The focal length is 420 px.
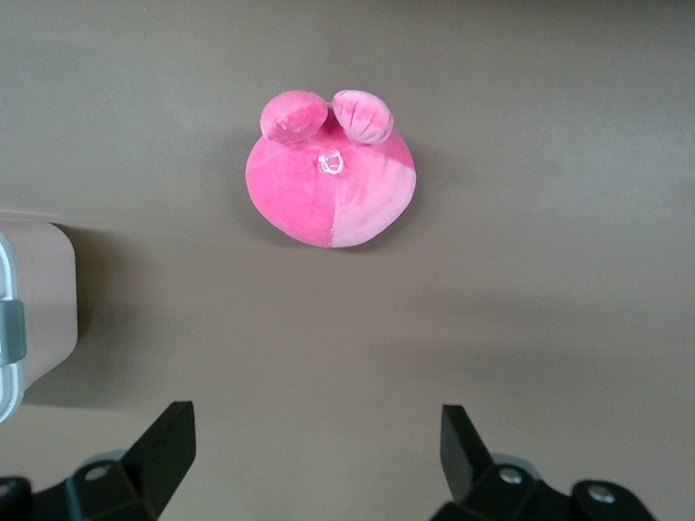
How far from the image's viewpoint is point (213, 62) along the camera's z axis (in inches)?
20.30

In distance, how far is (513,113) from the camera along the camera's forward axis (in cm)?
52.1

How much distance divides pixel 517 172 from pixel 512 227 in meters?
0.071

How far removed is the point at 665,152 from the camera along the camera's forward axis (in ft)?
1.725

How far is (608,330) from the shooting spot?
565 mm

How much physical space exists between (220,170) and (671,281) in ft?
2.000

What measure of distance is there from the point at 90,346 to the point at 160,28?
42.9cm

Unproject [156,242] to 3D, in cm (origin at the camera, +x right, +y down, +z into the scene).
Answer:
(-25.6, -2.6, 55.4)

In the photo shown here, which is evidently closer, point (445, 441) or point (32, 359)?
point (445, 441)

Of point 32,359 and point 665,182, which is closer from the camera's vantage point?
point 32,359

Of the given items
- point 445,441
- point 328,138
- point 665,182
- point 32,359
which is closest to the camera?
point 445,441

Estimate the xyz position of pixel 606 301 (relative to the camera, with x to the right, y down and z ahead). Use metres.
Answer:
(0.343, 0.052, 0.558)

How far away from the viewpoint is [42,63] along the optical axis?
518 millimetres

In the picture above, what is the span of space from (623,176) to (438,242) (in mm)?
250

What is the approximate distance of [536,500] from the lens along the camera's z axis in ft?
0.325

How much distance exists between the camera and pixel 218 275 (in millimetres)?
560

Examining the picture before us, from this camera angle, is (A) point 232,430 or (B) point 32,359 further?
(A) point 232,430

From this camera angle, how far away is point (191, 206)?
545 millimetres

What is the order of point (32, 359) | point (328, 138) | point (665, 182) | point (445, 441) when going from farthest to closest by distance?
point (665, 182)
point (32, 359)
point (328, 138)
point (445, 441)

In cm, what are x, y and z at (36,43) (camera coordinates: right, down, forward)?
(-38.7, -26.9, 51.4)

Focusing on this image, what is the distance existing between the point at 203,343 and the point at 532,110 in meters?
0.527

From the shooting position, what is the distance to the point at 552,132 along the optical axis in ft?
1.719

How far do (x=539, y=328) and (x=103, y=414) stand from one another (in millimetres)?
622
